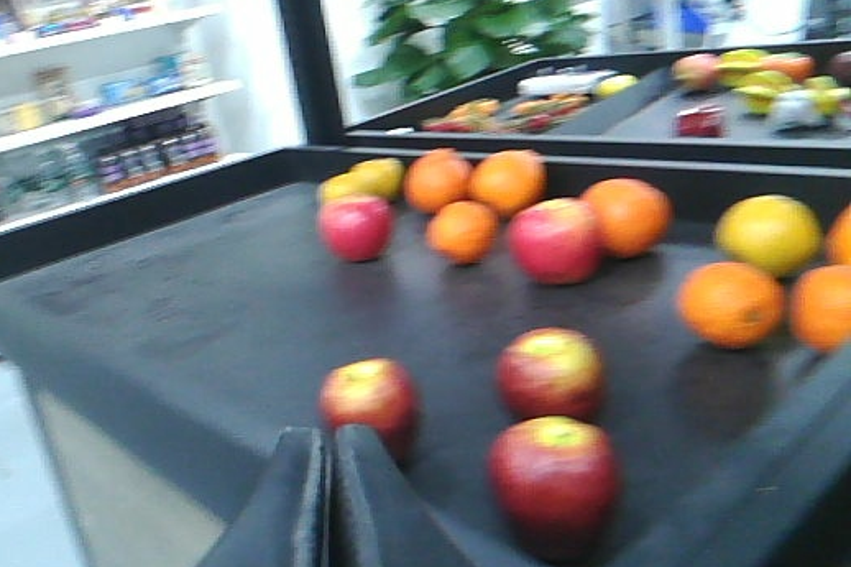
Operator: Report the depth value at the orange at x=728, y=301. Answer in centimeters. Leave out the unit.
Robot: 67.9
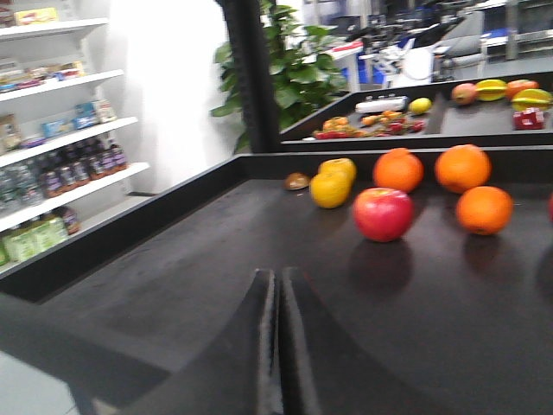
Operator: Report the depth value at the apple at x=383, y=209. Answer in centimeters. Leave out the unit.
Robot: 68.9
